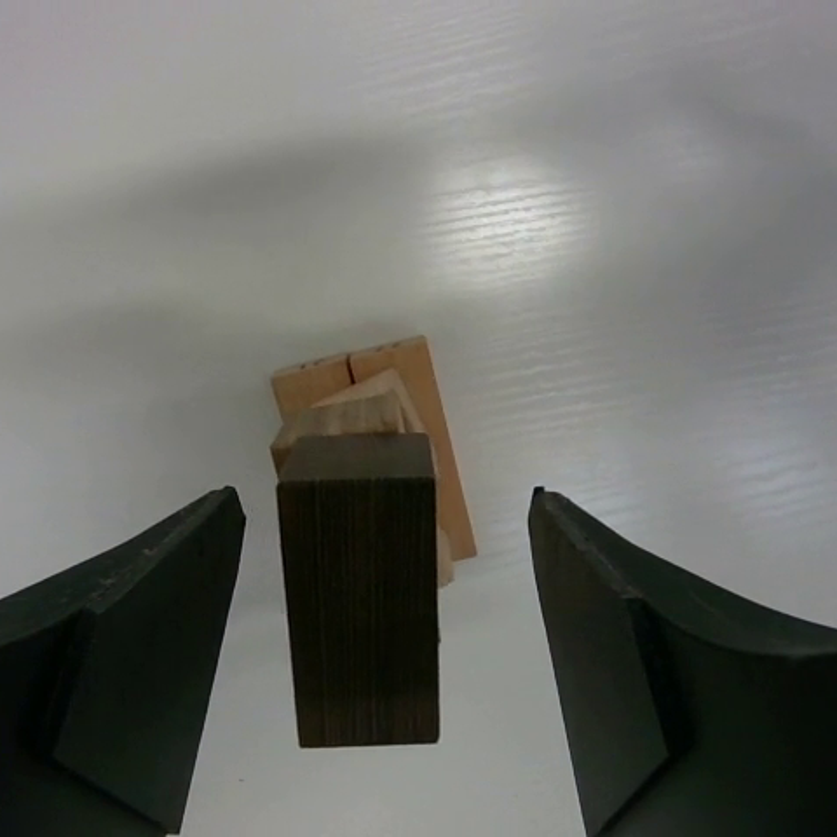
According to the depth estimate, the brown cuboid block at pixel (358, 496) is 12 centimeters from the camera.
